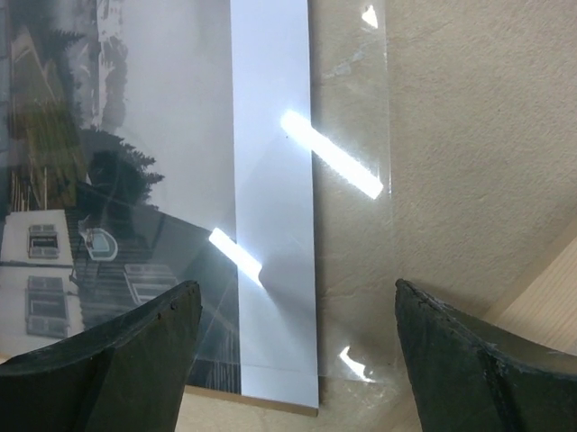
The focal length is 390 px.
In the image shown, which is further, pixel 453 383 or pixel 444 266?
pixel 444 266

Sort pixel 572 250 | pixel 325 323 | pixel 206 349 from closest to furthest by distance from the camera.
pixel 572 250
pixel 325 323
pixel 206 349

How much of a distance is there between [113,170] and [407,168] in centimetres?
14.8

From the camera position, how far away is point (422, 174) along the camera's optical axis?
14.9cm

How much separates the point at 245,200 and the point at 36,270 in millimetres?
145

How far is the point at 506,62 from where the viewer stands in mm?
137

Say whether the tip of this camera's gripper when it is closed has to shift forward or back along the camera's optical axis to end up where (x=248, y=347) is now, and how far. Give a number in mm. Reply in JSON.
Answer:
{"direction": "forward", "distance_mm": 28}

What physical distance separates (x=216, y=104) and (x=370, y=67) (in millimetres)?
71

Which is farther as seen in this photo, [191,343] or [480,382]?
[191,343]

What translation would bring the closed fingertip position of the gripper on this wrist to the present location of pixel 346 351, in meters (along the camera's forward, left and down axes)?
(0.012, -0.021, 0.028)

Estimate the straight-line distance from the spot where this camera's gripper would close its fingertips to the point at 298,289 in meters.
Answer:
0.019

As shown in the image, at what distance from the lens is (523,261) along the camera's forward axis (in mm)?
136

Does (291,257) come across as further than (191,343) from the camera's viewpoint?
Yes

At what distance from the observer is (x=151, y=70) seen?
0.196m

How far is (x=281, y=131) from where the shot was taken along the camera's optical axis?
16.8cm

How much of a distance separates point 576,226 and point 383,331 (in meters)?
0.077

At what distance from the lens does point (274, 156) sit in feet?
0.555

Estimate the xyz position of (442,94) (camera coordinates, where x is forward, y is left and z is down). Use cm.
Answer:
(14.6, -5.8, -4.6)

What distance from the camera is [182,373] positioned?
12.5 cm

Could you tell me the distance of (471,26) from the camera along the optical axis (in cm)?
14.2

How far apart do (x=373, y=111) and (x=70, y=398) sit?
13.5 cm

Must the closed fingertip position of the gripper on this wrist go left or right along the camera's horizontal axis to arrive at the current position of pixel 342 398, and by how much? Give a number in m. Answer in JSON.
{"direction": "right", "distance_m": 0.020}

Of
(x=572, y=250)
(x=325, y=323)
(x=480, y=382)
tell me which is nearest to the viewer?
(x=480, y=382)

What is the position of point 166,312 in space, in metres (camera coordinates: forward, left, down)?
(0.109, 0.034, 0.027)

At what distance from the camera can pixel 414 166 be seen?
0.493ft

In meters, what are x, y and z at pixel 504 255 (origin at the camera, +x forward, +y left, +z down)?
(0.138, -0.078, 0.014)
